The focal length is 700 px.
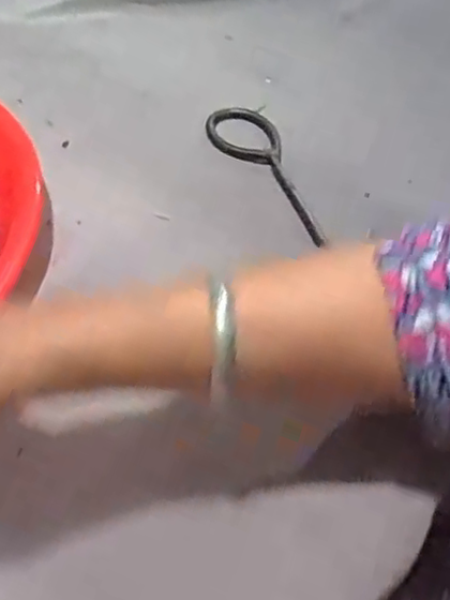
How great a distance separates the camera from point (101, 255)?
0.414 meters

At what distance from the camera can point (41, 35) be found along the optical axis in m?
0.529

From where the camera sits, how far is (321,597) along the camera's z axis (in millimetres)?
333

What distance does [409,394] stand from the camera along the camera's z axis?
0.294m

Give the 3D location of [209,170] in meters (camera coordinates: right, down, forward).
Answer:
(-0.010, -0.086, 0.455)

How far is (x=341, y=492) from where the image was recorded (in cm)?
34.9

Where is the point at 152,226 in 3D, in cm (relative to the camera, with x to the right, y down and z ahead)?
(-4.5, -4.6, 42.7)

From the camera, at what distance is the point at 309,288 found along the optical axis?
0.938 feet

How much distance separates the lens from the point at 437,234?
0.289m

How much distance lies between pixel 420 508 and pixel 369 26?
0.370 meters

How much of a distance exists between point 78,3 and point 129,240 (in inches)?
9.76

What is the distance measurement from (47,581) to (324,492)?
13.2 cm

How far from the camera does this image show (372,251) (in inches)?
11.47

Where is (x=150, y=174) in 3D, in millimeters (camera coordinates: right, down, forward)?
(-49, -84, 453)

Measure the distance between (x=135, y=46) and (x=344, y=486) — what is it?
355mm

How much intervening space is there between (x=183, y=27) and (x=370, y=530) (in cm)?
38.2

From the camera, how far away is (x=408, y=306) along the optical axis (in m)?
0.281
